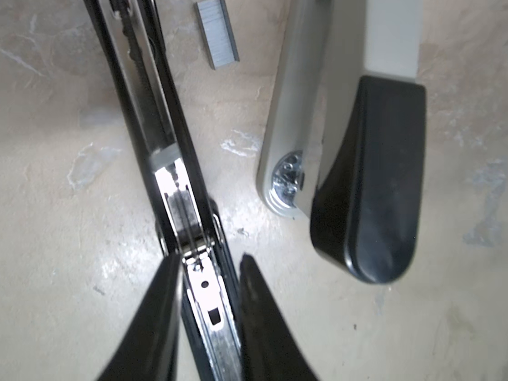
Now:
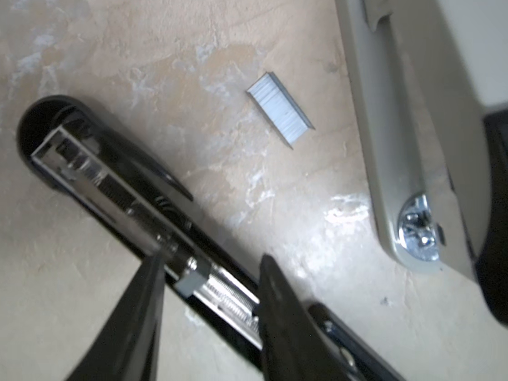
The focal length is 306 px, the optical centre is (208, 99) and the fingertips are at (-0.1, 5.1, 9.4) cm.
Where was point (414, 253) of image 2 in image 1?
[278, 198]
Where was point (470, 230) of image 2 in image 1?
[322, 168]
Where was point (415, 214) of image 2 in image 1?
[291, 168]
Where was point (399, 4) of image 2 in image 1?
out of view
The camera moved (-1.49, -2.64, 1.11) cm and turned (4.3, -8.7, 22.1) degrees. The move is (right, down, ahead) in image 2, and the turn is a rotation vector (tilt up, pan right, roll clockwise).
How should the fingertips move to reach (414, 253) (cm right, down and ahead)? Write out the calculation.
Same point in image 1: (278, 198)
Lens distortion: small
Without the rotation = (278, 198) rotated by (-4.3, 8.7, -22.1) degrees = (371, 184)
Parallax in y = 184 − 253 = -69 px
Pixels from centre = 184 − 99 = 85 px
Depth = (focal length × move down − pixels from centre × move ahead) / parallax = (306 × (-2.64) − 85 × 1.11) / (-69) = (-807.84 − 94.35) / (-69) = -902.19 / (-69) = 13.1 cm
Right of the camera ≈ 8.9 cm
Down from the camera ≈ 6.2 cm
Offset = (right, down, depth) − fingertips = (8.9, 6.2, 13.1) − (-0.1, 5.1, 9.4) = (9.0, 1.1, 3.7) cm
Would the fingertips close on that exact spot? no
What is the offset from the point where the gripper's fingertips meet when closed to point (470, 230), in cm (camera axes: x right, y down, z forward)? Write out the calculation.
Same point in image 1: (322, 168)
Lens distortion: small
Without the rotation = (322, 168) rotated by (-4.3, 8.7, -22.1) degrees = (404, 136)
Parallax in y = 136 − 230 = -94 px
Pixels from centre = 136 − 99 = 37 px
Depth = (focal length × move down − pixels from centre × move ahead) / parallax = (306 × (-2.64) − 37 × 1.11) / (-94) = (-807.84 − 41.07) / (-94) = -848.91 / (-94) = 9.0 cm
Right of the camera ≈ 7.8 cm
Down from the camera ≈ 3.6 cm
Offset = (right, down, depth) − fingertips = (7.8, 3.6, 9.0) − (-0.1, 5.1, 9.4) = (7.9, -1.5, -0.4) cm
Would the fingertips close on that exact spot? no
